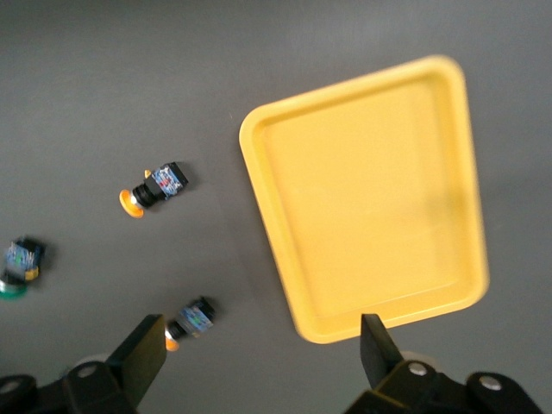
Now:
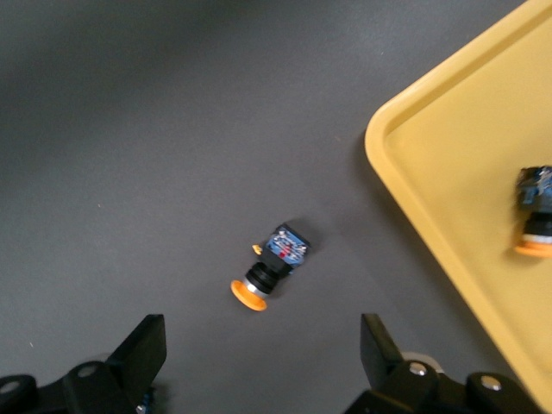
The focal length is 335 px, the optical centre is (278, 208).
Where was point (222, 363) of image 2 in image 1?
[101, 244]
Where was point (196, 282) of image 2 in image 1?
[96, 182]
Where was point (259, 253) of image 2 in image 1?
[146, 177]
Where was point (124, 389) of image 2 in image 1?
on the gripper
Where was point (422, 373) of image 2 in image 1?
on the gripper
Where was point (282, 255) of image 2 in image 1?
[161, 185]
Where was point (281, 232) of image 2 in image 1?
[166, 168]
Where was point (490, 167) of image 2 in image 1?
[327, 175]
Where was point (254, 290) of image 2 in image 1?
[135, 202]
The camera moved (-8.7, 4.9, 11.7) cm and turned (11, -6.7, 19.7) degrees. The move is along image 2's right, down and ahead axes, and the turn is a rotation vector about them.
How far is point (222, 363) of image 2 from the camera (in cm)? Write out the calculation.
Match in image 1: (101, 244)
Lens distortion: small
Without the rotation = (101, 244) rotated by (-11, 6.7, -19.7) degrees = (173, 359)
Shift in x = 173 - 222 = -49 px
Pixels from centre = 173 - 278 = -105 px
Depth = (focal length * move right - pixels from centre * move ahead) / shift = (335 * (-8.7) - (-105) * 11.7) / (-49) = (-2914.5 - (-1228.5)) / (-49) = -1686 / (-49) = 34.4 cm
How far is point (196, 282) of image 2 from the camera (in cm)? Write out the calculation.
Match in image 1: (96, 182)
Lens distortion: small
Without the rotation = (96, 182) rotated by (-11, 6.7, -19.7) degrees = (153, 299)
Shift in x = 153 - 196 = -43 px
Pixels from centre = 153 - 278 = -125 px
Depth = (focal length * move right - pixels from centre * move ahead) / shift = (335 * (-8.7) - (-125) * 11.7) / (-43) = (-2914.5 - (-1462.5)) / (-43) = -1452 / (-43) = 33.8 cm
